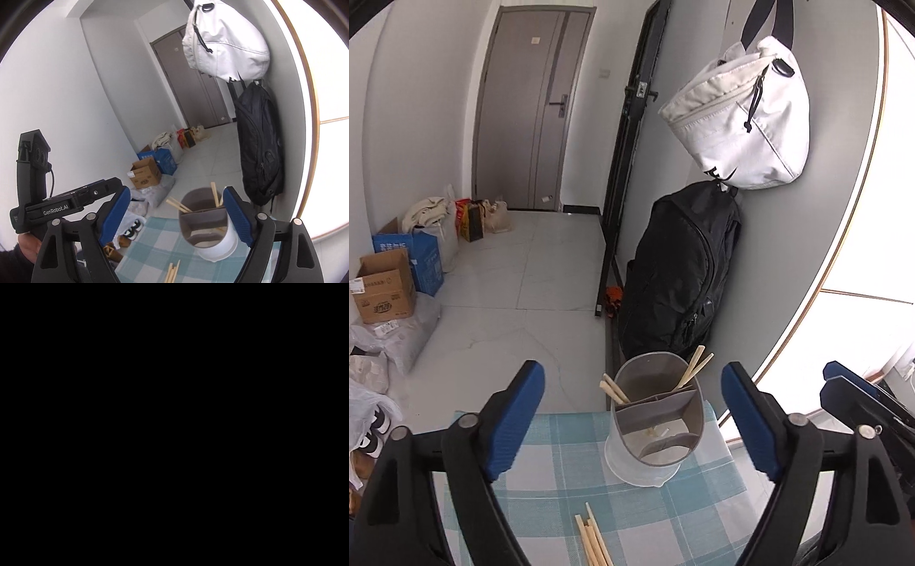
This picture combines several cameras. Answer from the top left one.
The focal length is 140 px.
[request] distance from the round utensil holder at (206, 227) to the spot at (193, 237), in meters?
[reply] Just about 0.048 meters.
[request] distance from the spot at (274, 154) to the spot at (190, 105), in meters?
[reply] Just about 2.326 meters.
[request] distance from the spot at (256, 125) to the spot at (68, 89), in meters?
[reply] Just about 1.404 meters.
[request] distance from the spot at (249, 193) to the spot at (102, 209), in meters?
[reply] Just about 0.559 meters.
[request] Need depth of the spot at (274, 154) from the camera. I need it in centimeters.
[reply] It's roughly 34.8 centimeters from the lens.
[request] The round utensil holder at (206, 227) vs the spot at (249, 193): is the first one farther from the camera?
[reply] No
